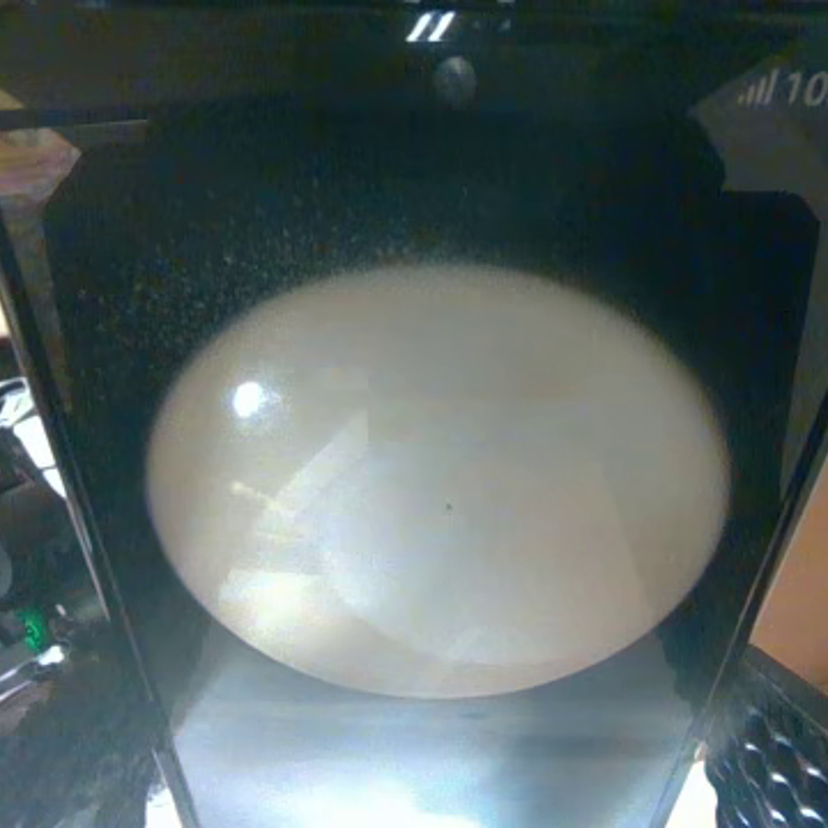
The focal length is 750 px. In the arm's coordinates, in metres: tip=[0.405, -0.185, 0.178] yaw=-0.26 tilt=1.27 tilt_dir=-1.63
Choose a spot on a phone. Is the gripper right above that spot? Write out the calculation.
Phone: pixel (449, 261)
Going straight down, the gripper lands at: (435, 679)
Gap right in the picture ≈ 0.027 m
Gap up in the picture ≈ 0.030 m
Picture right, in the arm's axes = (cos(yaw), sin(yaw)) = (cos(-0.26), sin(-0.26)) = (0.966, -0.257)
Picture up, in the arm's axes = (-sin(yaw), cos(yaw)) = (0.257, 0.966)
Move = gap right × picture right + gap up × picture up = 0.027 × (0.966, -0.257) + 0.030 × (0.257, 0.966) = (0.034, 0.022) m
Goal = tip + move = (0.405, -0.185) + (0.034, 0.022) = (0.439, -0.163) m
Length of the move = √(0.034² + 0.022²) = 0.040 m
Lined up (within 0.02 m)? 0.040 ≥ 0.02, so no
